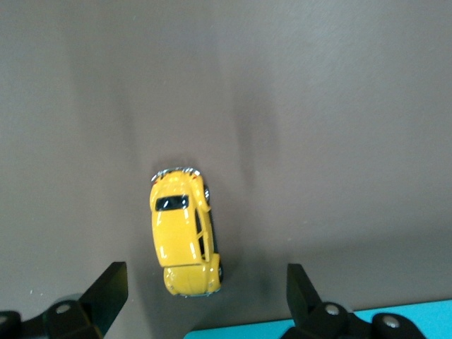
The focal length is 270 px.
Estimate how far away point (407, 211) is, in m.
0.223
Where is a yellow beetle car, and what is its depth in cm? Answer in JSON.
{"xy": [182, 231], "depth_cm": 20.8}
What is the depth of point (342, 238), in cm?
23.1
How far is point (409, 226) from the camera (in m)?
0.224
